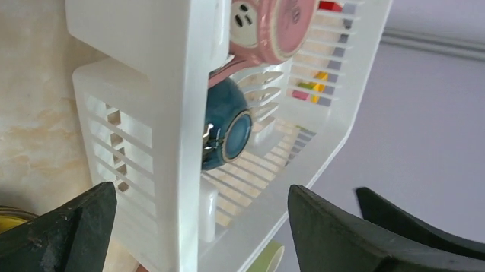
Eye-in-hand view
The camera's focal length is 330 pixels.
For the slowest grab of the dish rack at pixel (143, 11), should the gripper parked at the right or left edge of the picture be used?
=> right
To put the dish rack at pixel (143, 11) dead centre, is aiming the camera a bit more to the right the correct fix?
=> no
